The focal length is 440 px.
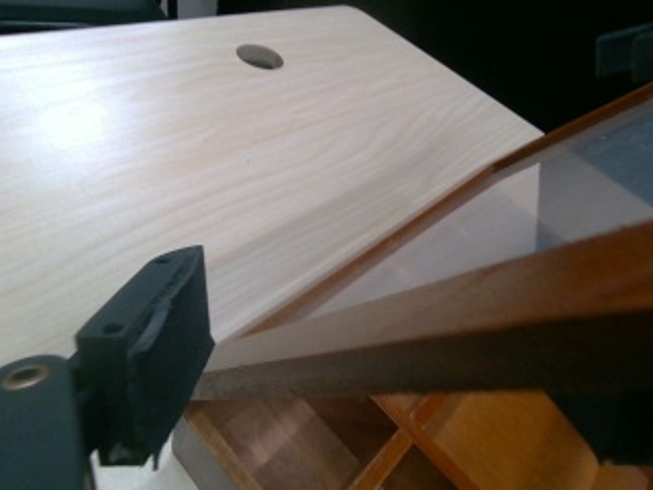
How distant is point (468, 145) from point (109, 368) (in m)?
0.456

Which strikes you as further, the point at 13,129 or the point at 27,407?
the point at 13,129

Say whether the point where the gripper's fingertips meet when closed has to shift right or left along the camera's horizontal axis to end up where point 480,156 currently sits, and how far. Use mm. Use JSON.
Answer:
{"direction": "right", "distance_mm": 151}

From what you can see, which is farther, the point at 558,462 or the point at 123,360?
the point at 558,462

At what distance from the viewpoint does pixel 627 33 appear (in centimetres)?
27.4

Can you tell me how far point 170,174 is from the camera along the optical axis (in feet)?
1.007

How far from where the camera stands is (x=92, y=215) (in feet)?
0.871

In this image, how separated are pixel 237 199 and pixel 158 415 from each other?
0.822ft

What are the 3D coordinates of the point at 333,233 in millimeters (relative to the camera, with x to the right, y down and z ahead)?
(5, -8, 318)

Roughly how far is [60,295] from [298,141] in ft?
0.727

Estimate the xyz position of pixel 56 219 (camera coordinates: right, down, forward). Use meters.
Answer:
(-0.159, -0.015, 0.255)

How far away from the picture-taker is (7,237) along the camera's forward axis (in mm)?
238

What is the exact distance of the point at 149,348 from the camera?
6.7cm

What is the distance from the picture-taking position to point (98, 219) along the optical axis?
0.868ft

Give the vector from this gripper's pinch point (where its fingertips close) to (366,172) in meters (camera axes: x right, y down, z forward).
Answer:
(0.027, -0.069, 0.264)

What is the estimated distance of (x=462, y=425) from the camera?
0.783 ft

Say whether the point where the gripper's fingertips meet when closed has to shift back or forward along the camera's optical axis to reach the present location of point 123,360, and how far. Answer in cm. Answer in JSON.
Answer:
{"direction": "back", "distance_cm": 5.0}

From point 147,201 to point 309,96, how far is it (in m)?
0.211

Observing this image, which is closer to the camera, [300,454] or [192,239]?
[300,454]

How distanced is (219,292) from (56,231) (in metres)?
0.100

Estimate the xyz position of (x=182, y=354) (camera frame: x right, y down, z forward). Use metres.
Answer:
(-0.026, 0.020, 0.079)

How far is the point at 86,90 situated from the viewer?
33.8 centimetres

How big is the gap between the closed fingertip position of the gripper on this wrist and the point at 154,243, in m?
0.188

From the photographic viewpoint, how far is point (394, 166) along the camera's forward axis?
397 mm

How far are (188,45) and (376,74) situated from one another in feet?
0.685

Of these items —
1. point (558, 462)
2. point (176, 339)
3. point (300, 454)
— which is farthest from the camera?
point (558, 462)

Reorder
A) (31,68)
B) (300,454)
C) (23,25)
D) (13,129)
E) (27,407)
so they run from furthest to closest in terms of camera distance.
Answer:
(23,25) > (31,68) > (13,129) > (300,454) > (27,407)
